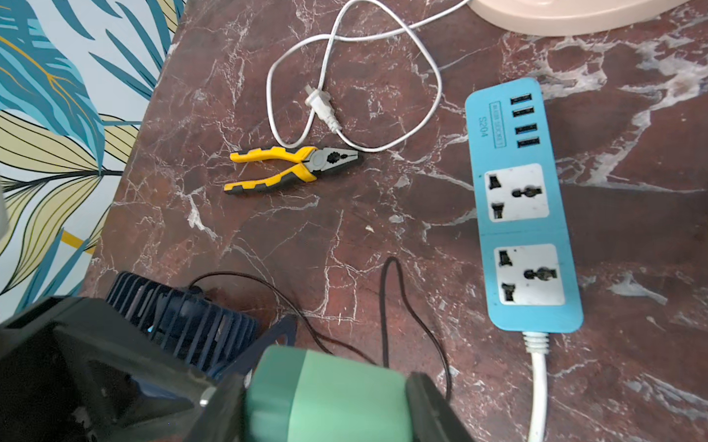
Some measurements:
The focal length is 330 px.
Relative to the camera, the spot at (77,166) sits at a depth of 0.52 m.
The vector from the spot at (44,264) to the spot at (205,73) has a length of 0.40 m.
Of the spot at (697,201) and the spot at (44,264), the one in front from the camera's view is the spot at (697,201).
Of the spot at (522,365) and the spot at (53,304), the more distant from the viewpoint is the spot at (522,365).
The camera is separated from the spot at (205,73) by 0.48 m.
